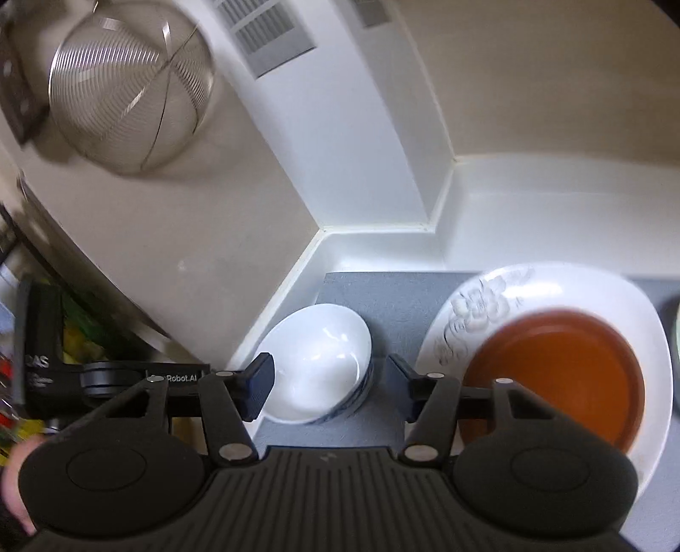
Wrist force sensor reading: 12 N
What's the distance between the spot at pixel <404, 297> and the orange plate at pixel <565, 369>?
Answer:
17.9 centimetres
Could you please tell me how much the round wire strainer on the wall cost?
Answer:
Sorry, I can't tell its price.
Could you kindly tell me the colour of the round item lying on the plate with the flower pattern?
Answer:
It is an orange-brown colour.
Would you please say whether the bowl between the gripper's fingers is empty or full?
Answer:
It looks empty.
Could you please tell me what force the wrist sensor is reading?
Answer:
The wrist force sensor is reading 12 N.
